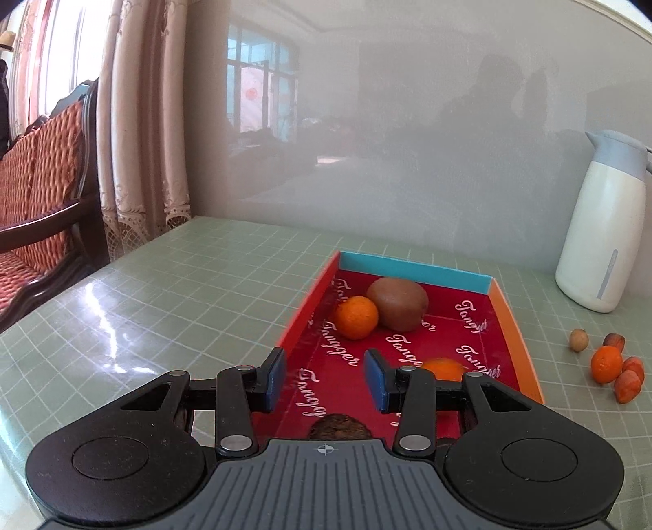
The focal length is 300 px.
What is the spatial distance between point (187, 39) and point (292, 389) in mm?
738

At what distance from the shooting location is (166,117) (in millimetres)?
493

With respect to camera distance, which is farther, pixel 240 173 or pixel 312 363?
pixel 240 173

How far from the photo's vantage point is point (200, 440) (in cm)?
17.4

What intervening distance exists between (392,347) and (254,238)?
31.5 cm

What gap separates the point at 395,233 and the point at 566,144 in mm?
359

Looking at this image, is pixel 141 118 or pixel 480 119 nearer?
pixel 480 119

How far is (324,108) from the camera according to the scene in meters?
0.474

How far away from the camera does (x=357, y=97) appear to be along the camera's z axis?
447mm

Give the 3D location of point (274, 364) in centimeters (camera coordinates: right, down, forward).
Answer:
(-2.0, 3.2, 11.5)

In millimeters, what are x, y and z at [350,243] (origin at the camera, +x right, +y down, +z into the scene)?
(40, -62, 486)

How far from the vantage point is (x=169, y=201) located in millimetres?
578

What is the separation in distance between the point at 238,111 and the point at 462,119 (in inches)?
16.49

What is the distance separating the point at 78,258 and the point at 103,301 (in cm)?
47.0

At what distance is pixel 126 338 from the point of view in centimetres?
25.2

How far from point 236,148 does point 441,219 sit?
0.420 metres

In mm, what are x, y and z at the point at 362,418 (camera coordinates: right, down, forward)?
(27, 97, 201)

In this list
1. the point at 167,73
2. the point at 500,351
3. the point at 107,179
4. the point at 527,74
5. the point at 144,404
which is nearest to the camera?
the point at 144,404

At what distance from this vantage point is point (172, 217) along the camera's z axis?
1.948 ft

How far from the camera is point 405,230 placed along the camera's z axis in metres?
0.520

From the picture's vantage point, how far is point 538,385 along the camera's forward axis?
0.150m

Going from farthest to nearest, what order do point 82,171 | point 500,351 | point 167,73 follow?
point 82,171 > point 167,73 > point 500,351

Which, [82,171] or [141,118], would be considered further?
[82,171]
